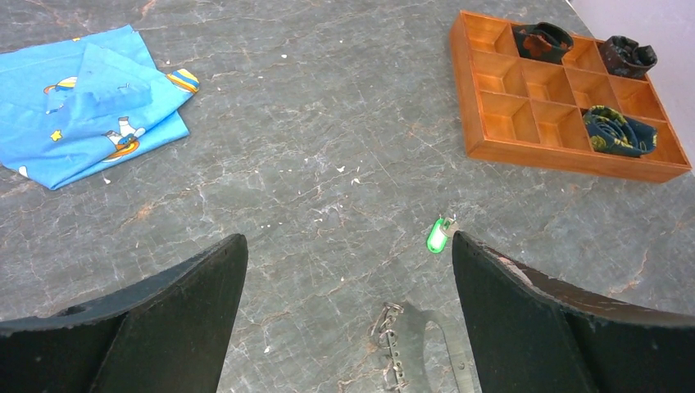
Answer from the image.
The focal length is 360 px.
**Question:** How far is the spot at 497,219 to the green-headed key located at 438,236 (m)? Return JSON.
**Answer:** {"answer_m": 0.094}

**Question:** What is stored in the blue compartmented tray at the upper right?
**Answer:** The tray is orange-brown, not blue; it holds rolled dark fabric items.

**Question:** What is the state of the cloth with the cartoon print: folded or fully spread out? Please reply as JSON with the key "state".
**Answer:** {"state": "folded"}

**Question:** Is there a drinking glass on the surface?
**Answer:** No, there is no drinking glass in view.

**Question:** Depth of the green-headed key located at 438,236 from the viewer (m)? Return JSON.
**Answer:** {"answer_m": 0.442}

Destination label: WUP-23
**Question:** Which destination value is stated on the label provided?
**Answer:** The stated destination value is WUP-23.

